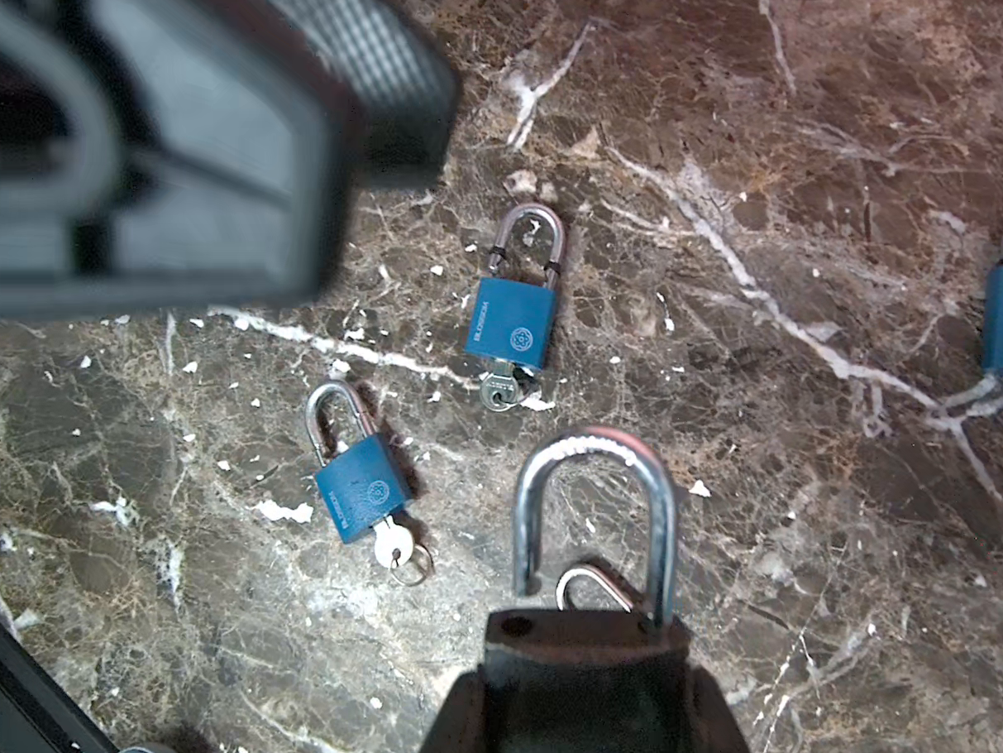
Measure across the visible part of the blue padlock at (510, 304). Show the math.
Physical size ≈ 3.7 cm
Edge pixels: (476, 296), (553, 315)
Size in pixels = √((553 - 476)² + (315 - 296)²) = 79 px
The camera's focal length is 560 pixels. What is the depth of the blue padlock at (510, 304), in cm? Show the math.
Distance from the camera = focal length · physical size / size in pixels = 560 · 3.7 / 79 = 26.2 cm
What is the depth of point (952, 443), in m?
0.226
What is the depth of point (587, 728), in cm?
8.1
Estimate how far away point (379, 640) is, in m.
0.259
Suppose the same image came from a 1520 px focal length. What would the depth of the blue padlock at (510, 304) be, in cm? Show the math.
Distance from the camera = focal length · physical size / size in pixels = 1520 · 3.7 / 79 = 71.2 cm
